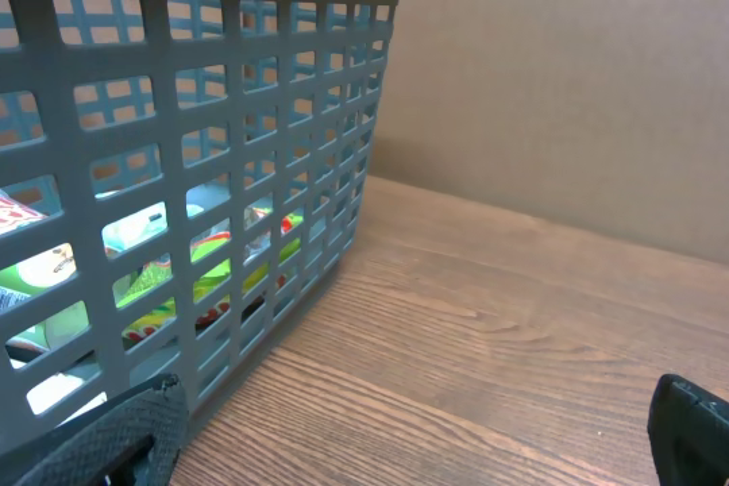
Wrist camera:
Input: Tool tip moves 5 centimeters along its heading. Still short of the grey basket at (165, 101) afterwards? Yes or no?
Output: Yes.
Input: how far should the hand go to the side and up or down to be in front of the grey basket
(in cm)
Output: Left 9.6 centimeters; up 4.7 centimeters.
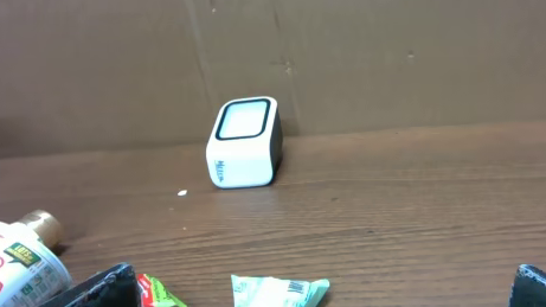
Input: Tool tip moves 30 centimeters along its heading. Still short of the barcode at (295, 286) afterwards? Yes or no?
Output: No.
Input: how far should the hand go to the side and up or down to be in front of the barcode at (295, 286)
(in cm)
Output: Left 2.2 centimeters; down 15.5 centimeters.
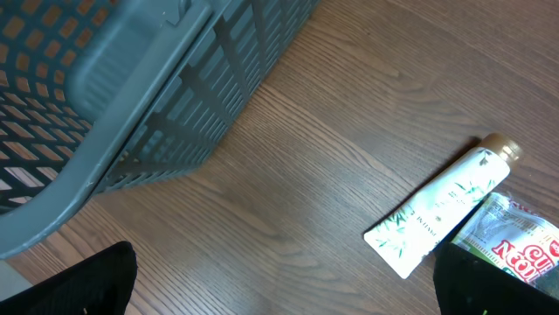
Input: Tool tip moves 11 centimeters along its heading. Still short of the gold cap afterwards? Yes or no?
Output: Yes.
